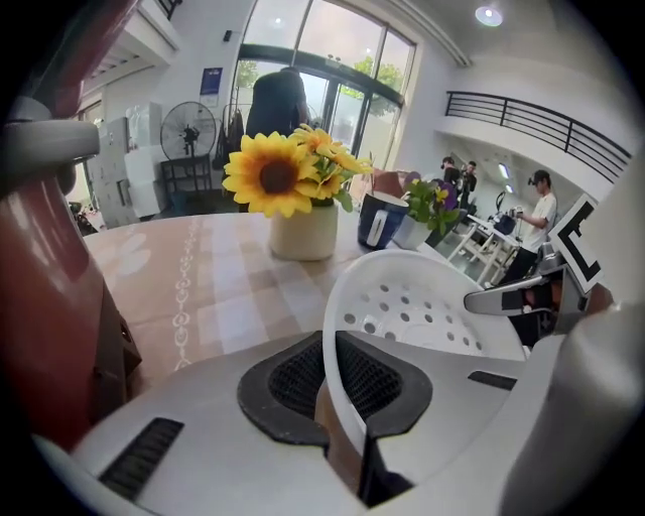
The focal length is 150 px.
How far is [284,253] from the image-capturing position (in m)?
0.201

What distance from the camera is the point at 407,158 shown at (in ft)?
10.697

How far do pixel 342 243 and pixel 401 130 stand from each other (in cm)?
420.7

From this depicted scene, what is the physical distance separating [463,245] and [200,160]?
376.4 centimetres

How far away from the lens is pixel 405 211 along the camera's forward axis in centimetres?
22.1

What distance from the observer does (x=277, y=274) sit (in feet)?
0.598

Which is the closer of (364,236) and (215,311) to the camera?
(215,311)

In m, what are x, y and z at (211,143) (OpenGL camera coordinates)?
(-1.803, 1.751, -1.679)

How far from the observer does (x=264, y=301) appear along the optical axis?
14.9cm

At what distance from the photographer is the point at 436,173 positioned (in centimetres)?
390.0

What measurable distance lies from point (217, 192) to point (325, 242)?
295.0cm

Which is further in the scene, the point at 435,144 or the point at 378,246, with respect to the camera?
the point at 435,144

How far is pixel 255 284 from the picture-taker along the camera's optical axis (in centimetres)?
16.3

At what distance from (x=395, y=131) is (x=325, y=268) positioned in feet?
14.462

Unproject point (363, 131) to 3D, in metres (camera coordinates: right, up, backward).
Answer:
(0.760, 2.740, -2.733)

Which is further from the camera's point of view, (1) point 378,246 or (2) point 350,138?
(2) point 350,138

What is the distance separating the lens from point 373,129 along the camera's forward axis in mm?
2788
